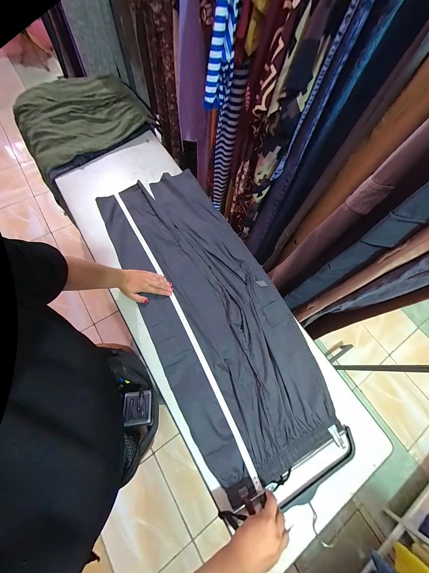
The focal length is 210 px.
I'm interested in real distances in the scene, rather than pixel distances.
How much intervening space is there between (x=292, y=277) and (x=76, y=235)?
5.176ft

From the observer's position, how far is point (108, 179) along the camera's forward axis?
80.3 cm

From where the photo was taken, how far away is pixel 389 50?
33.7cm

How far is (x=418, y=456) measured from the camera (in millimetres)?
1179

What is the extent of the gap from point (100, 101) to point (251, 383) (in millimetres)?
1195

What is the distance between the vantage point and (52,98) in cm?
84.5

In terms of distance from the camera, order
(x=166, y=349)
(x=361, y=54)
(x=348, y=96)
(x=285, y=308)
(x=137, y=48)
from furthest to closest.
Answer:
(x=137, y=48)
(x=285, y=308)
(x=166, y=349)
(x=348, y=96)
(x=361, y=54)

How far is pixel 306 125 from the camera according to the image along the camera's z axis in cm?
47.0

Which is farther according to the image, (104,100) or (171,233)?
(104,100)

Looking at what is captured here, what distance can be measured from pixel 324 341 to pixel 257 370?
3.291 feet

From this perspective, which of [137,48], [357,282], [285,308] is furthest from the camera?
[137,48]

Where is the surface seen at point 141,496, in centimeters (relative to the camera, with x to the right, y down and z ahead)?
(-36.4, 105.1, 104.9)

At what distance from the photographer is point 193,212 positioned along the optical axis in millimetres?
763

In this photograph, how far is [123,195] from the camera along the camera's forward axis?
77.9 cm

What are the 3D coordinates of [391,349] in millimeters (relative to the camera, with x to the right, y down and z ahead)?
(1180, 417, 1393)

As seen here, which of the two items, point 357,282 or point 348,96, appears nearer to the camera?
point 348,96

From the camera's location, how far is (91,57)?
0.926m

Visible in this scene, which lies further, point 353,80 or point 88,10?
point 88,10

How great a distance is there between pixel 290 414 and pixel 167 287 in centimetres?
48.8

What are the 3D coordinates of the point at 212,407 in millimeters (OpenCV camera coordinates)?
(-5, 314, 542)

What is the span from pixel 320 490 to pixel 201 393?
1.183 feet

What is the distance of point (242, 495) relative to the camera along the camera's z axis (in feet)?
1.586

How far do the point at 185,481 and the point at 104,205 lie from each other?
1.365 metres
